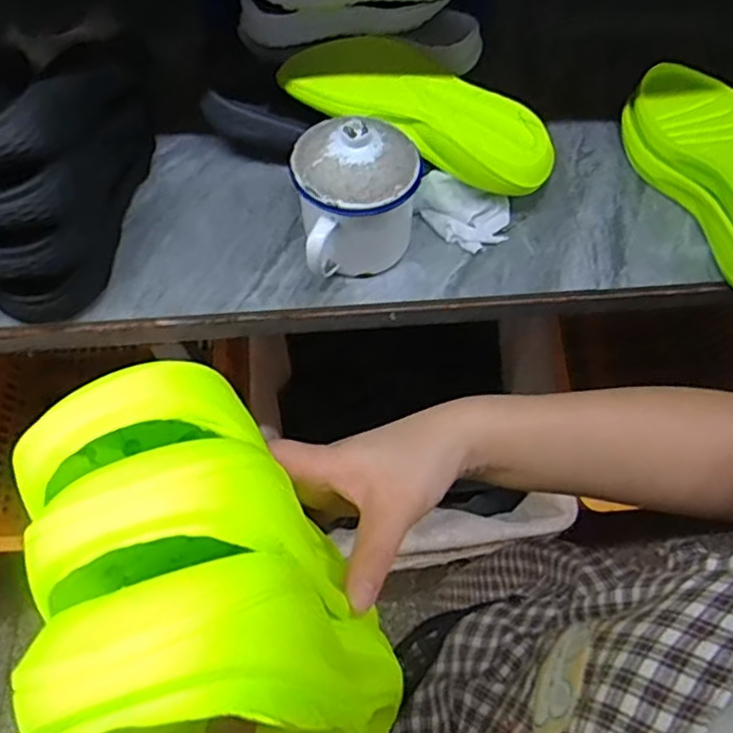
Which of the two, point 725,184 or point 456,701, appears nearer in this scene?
point 456,701

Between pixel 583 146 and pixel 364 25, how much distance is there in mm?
269

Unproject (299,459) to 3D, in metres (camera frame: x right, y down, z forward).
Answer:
(-0.035, 0.048, 0.353)

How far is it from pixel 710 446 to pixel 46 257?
1.578 ft

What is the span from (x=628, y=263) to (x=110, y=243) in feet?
1.600

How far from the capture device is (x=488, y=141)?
585mm

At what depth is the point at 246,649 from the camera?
193 millimetres

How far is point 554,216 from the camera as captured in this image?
0.646 meters

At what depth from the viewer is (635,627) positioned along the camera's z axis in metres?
0.287

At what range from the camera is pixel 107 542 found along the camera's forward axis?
0.207m

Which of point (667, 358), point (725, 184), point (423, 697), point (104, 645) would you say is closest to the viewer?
point (104, 645)

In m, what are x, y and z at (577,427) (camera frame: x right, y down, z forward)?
(0.127, 0.036, 0.392)

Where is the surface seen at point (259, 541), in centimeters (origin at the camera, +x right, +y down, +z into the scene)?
(-3.5, 5.7, 22.6)

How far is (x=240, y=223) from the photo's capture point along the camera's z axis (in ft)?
2.092

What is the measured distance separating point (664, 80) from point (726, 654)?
0.617 metres

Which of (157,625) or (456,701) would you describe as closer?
(157,625)

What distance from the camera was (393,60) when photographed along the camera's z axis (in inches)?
24.72

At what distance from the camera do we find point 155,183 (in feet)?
2.199

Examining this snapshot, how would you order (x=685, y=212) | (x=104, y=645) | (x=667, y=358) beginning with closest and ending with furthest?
1. (x=104, y=645)
2. (x=685, y=212)
3. (x=667, y=358)

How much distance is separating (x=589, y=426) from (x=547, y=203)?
330 millimetres

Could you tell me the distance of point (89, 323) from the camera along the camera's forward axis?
0.586 meters

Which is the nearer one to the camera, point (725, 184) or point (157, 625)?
point (157, 625)

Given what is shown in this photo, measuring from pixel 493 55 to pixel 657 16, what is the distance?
36.6cm
